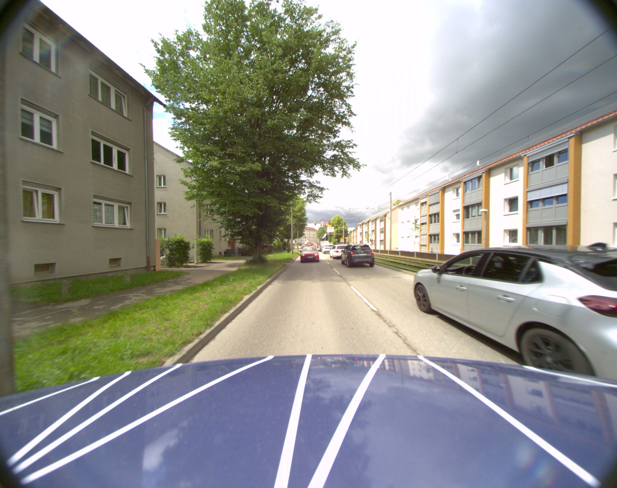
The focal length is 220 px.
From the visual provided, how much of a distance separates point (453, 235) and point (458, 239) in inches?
28.9

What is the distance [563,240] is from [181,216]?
31004mm

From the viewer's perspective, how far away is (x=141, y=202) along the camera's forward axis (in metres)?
11.0

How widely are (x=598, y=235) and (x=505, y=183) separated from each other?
765cm

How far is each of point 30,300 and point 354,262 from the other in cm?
1278

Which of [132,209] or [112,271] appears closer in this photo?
[112,271]

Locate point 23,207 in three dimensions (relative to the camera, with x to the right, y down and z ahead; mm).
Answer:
(-9412, -1288, 7124)

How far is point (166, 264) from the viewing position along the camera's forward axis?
46.5 ft

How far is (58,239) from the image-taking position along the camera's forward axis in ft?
25.1

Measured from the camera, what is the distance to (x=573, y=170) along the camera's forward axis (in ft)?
43.7

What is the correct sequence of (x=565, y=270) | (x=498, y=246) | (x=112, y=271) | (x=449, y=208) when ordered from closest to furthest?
1. (x=565, y=270)
2. (x=112, y=271)
3. (x=498, y=246)
4. (x=449, y=208)

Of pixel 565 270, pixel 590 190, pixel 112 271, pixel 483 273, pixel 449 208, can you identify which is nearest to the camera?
pixel 565 270

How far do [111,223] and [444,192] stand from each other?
31.1 metres

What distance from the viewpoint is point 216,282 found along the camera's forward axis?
27.0ft

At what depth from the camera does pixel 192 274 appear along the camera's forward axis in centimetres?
1197

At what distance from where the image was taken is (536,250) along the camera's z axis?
51.1ft

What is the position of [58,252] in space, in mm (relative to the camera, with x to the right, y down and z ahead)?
(-8872, 217, 7653)

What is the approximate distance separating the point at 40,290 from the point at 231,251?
1940 centimetres

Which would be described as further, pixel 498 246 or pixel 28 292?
pixel 498 246

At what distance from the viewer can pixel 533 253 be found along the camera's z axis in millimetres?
15766

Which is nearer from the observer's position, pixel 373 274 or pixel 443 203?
pixel 373 274

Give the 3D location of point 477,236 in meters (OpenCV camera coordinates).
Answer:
(16.36, -0.99, 21.06)

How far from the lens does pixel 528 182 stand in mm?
16103
